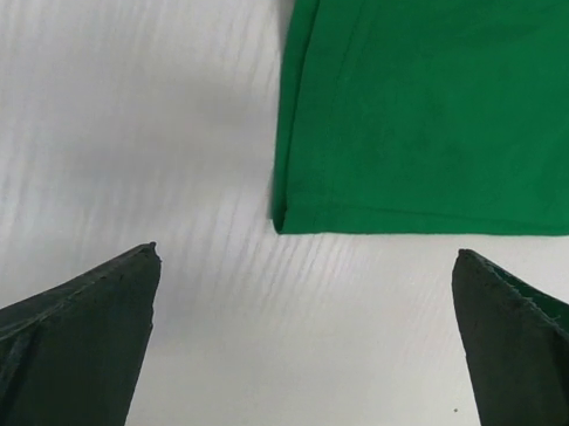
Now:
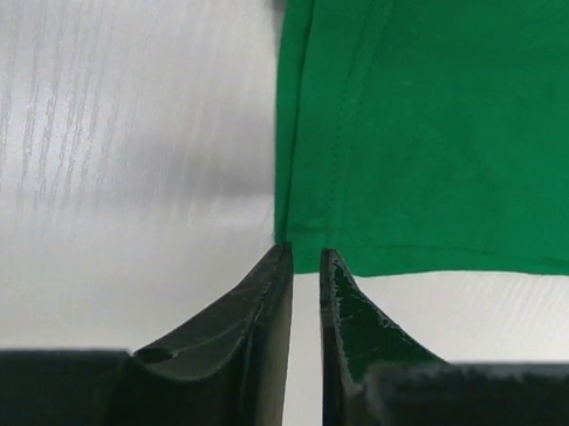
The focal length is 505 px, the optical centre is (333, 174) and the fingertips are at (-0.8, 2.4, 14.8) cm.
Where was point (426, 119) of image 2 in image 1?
[404, 94]
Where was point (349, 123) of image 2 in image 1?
[340, 100]
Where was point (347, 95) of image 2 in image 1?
[339, 74]
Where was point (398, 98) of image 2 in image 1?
[381, 76]
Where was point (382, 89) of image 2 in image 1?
[368, 68]
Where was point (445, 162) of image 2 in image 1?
[419, 135]
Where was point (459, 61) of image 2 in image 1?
[430, 41]
